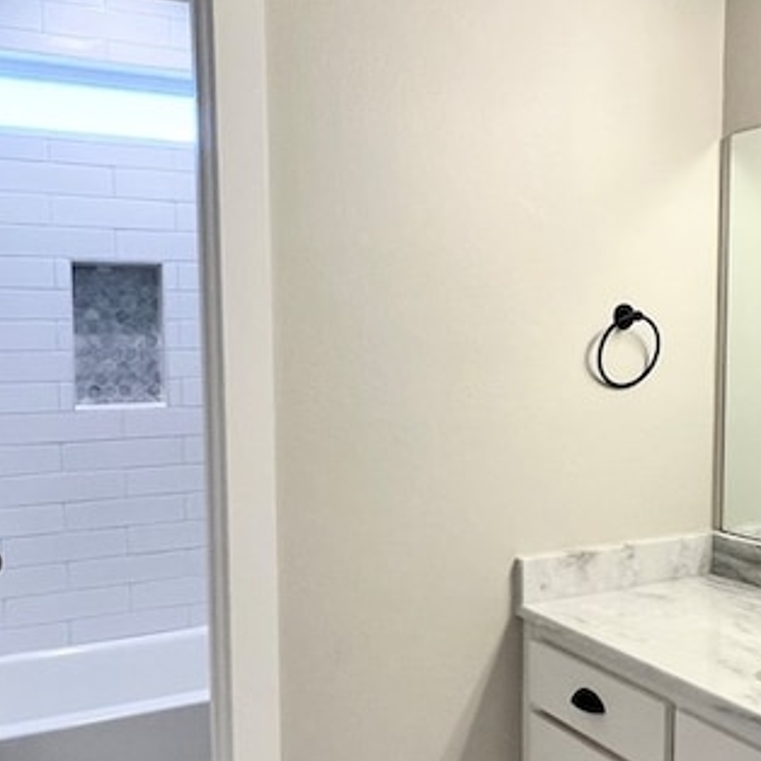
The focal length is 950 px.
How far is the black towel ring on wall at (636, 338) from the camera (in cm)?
198.7
